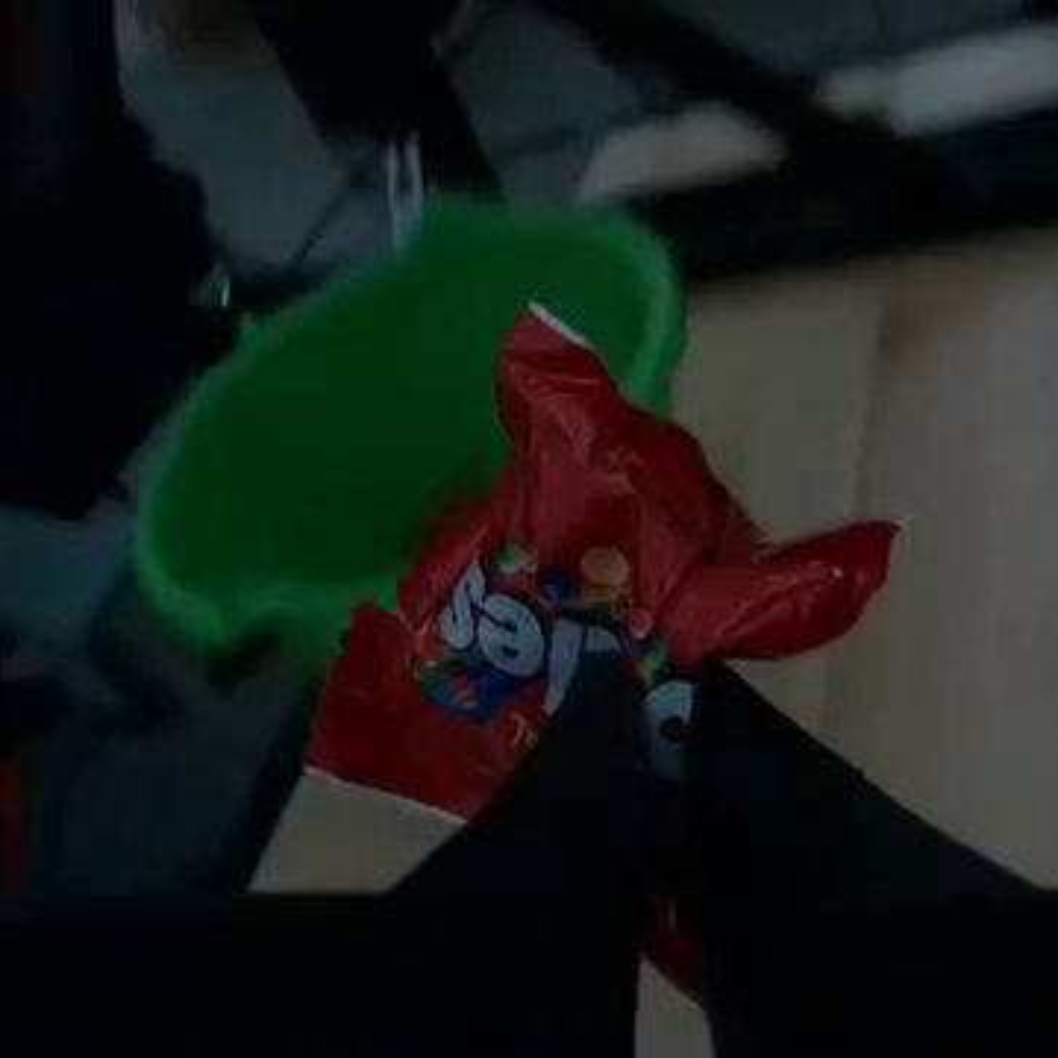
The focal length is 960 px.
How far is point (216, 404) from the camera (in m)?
0.302
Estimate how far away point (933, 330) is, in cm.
39.0
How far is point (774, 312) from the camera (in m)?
0.438
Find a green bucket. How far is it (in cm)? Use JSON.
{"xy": [336, 430], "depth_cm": 32.8}
